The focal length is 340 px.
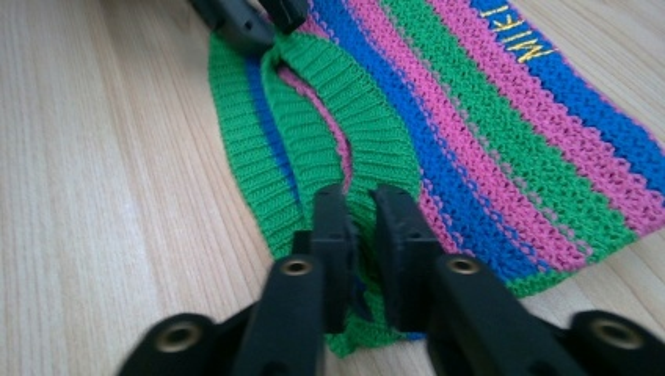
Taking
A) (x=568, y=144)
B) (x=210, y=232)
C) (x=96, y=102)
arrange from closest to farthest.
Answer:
1. (x=568, y=144)
2. (x=210, y=232)
3. (x=96, y=102)

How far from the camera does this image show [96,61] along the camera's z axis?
0.174 m

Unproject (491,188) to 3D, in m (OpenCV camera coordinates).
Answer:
(0.050, 0.000, 0.107)

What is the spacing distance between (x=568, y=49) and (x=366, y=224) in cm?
18.2

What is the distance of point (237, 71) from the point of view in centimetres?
15.4

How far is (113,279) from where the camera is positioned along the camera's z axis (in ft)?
0.410

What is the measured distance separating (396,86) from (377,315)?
9.7 cm

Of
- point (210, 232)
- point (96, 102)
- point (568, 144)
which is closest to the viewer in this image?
point (568, 144)

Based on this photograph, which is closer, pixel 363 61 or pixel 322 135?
pixel 322 135

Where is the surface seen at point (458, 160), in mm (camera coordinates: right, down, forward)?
(43, -9, 115)

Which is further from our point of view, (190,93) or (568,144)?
(190,93)

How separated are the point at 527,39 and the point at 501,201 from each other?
80 mm

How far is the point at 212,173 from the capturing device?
0.474ft

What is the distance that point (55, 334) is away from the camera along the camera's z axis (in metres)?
0.116

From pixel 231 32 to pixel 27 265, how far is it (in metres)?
0.119

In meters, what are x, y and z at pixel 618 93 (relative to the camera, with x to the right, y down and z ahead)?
(0.152, -0.050, 0.180)

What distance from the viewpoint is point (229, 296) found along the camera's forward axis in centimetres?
12.2

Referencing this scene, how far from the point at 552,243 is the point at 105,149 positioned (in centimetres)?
17.5

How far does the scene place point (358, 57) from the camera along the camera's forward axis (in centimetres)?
15.6

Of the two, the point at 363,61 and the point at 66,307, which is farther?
the point at 363,61

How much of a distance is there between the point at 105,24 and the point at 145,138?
0.087 m

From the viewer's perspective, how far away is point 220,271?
12.7 centimetres

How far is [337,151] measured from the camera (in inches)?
4.82
